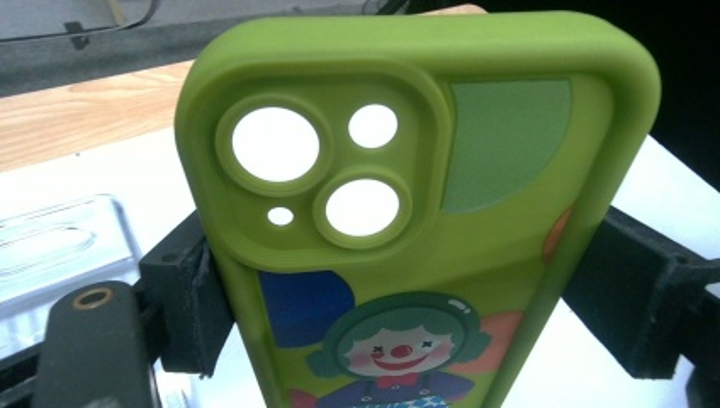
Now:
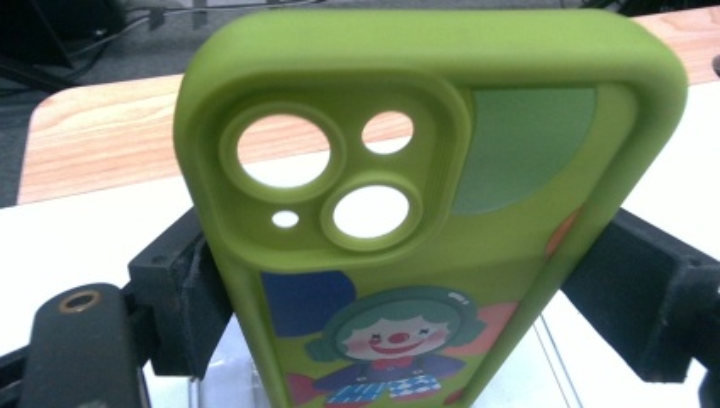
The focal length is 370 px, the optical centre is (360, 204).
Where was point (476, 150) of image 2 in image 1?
moved
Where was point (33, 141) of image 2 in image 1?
out of view
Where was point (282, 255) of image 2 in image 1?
moved
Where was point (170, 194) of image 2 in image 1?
out of view
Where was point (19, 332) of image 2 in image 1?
out of view
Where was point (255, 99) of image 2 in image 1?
on the gripper
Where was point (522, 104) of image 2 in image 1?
moved
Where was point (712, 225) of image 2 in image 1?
hidden
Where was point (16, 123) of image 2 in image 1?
out of view
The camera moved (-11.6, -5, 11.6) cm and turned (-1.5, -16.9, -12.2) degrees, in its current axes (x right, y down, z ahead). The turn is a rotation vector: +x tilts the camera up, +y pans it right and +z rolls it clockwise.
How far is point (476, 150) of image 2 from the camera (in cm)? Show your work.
In image 1: it moved, so can't triangulate
Depth by eye ≈ 5.8 cm
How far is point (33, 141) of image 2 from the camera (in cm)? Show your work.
In image 1: out of view, so can't triangulate
Depth by eye ≈ 23.3 cm
